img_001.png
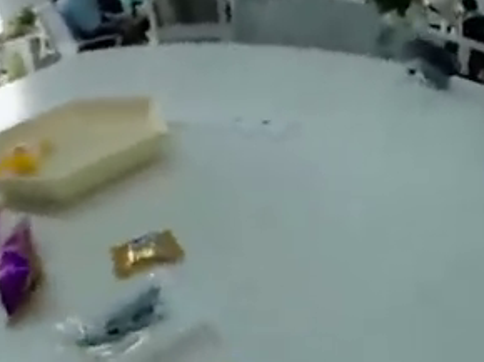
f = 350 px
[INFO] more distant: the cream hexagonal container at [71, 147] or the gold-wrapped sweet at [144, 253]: the cream hexagonal container
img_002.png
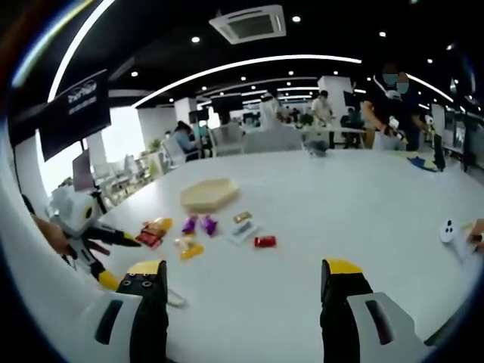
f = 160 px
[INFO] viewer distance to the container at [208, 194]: 0.568 metres
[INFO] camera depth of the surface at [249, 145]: 1.263 metres
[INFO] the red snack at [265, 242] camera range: 0.300 metres
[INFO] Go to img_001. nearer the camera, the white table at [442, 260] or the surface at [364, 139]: the white table at [442, 260]
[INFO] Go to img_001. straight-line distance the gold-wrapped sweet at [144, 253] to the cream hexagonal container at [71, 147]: 0.206 metres
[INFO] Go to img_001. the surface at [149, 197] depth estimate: 0.279 metres
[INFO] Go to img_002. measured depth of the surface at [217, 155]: 2.332 metres
